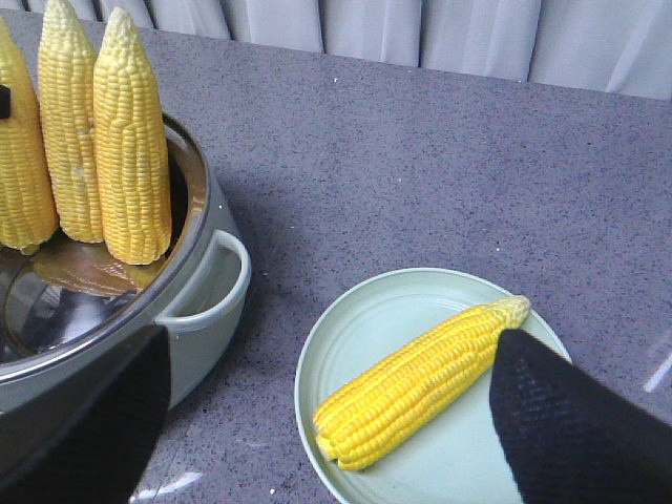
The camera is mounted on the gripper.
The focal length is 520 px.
Between the surface at (340, 174) and the surface at (214, 442), the lens is nearest to the surface at (214, 442).
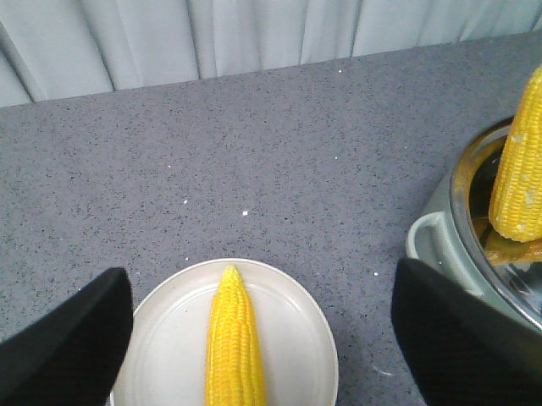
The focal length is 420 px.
Between the surface at (69, 287) and the surface at (360, 382), the lens is nearest to the surface at (360, 382).
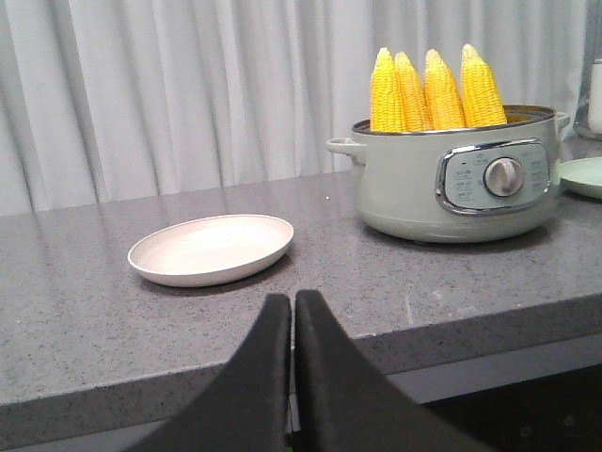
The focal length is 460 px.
Between the surface at (573, 18) and the surface at (191, 322), the lens is nearest to the surface at (191, 322).
